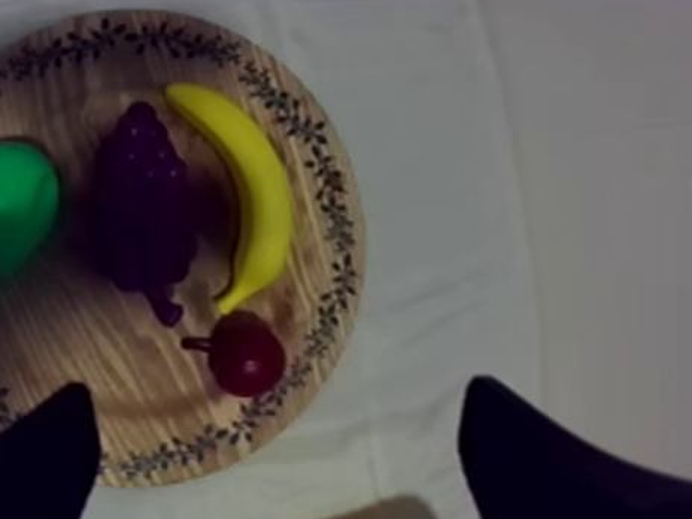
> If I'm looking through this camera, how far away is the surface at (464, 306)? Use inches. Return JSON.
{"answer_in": 18.2}
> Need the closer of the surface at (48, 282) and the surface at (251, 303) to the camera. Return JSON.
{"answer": "surface at (48, 282)"}
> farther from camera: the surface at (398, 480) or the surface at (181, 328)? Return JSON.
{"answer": "surface at (398, 480)"}
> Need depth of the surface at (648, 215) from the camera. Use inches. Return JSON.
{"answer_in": 16.5}
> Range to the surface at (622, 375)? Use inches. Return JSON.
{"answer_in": 18.3}
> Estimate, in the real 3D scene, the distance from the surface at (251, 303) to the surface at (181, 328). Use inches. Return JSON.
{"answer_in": 1.9}
